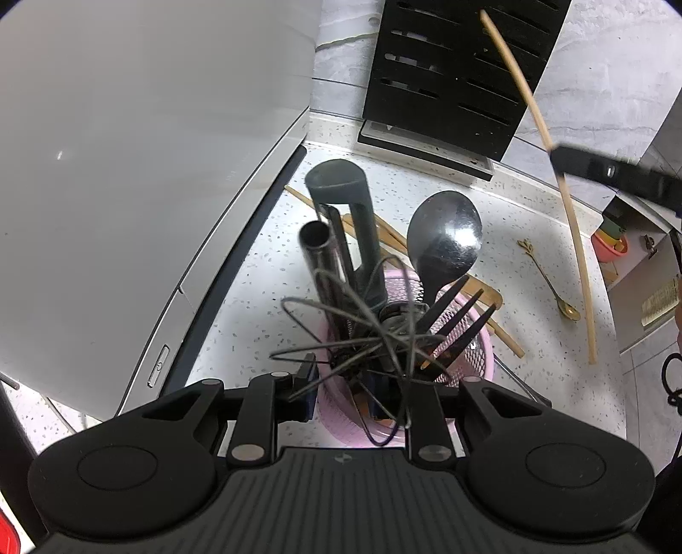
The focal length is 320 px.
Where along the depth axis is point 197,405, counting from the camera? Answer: 0.077 metres
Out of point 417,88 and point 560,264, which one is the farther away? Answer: point 560,264
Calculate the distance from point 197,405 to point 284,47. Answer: 0.269 metres
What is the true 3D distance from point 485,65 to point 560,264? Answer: 0.260 metres
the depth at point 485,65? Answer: 0.229 metres
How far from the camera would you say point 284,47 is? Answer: 0.210 metres
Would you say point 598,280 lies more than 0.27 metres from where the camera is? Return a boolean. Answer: true
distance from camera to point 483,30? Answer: 0.201 metres
